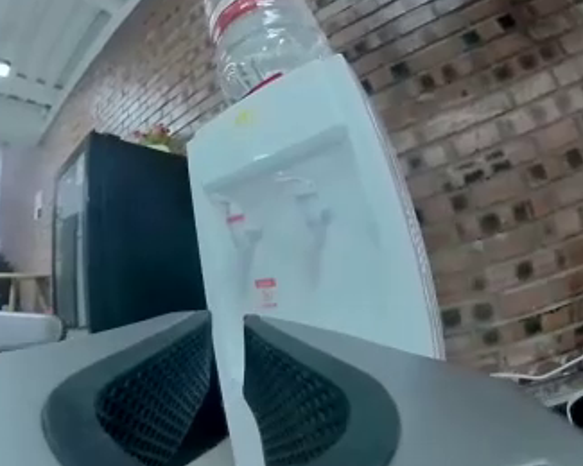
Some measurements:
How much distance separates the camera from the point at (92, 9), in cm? 149.1 centimeters.
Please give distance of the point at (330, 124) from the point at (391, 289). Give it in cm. 20.8 centimeters.
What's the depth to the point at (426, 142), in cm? 66.1 centimeters.
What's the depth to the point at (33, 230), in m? 2.338 meters.
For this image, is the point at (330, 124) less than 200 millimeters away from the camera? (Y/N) N.
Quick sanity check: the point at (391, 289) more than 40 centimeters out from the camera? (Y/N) N.
